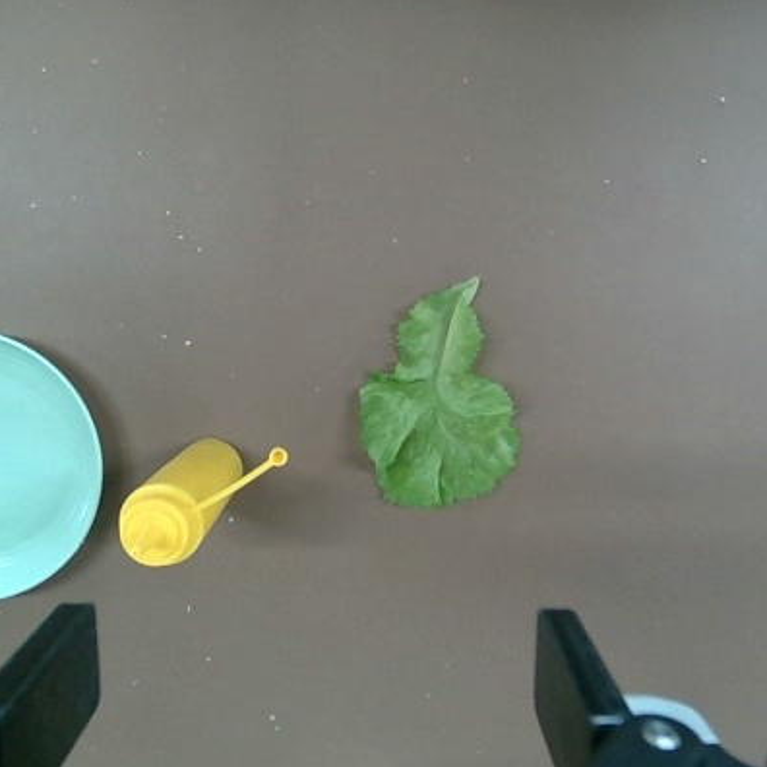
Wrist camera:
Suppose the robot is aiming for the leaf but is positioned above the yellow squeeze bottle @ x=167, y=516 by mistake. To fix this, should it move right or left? right
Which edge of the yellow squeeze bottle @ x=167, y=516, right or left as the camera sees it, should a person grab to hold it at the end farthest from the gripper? left
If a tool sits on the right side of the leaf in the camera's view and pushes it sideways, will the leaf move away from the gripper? no
